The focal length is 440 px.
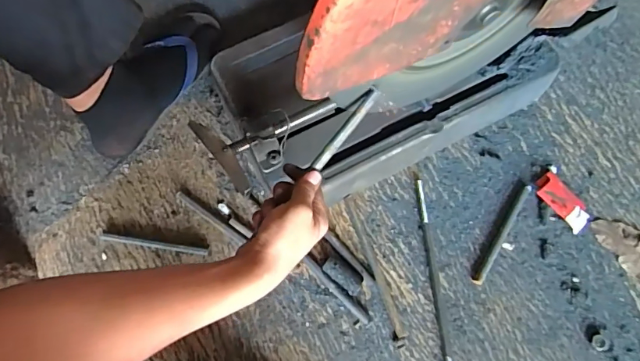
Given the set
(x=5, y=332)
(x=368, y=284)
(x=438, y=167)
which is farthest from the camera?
(x=438, y=167)

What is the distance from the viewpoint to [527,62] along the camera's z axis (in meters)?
0.609

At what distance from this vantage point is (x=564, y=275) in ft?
1.951

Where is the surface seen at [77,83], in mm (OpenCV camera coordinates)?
(-283, -112, 511)

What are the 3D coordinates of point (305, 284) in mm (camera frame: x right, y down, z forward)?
(-20, 141, 594)

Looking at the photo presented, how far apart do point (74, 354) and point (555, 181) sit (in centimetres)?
61.0

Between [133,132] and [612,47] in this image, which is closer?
[133,132]

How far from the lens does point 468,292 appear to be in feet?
1.932

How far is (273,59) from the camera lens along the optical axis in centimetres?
62.3

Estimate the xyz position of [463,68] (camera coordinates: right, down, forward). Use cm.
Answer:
(16.7, -13.0, 51.0)

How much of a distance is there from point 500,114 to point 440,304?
11.28 inches

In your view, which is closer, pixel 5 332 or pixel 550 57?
pixel 5 332

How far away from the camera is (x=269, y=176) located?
577 mm

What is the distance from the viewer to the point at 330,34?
0.299 meters

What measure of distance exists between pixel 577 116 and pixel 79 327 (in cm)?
69.6

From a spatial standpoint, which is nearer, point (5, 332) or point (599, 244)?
point (5, 332)

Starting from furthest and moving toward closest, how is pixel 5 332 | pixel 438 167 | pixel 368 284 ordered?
pixel 438 167
pixel 368 284
pixel 5 332

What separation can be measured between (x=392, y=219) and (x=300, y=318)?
184 mm

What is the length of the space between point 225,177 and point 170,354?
24.8 centimetres

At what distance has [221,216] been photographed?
621 millimetres

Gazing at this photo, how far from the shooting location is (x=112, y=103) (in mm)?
589

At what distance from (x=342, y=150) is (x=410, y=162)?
4.43 inches

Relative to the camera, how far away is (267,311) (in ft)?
1.920
